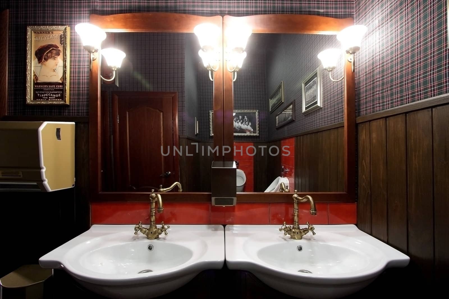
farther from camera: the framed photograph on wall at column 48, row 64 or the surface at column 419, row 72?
the framed photograph on wall at column 48, row 64
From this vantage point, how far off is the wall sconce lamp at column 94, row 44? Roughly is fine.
1.2 metres
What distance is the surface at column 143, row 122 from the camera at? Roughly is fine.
1.3 metres
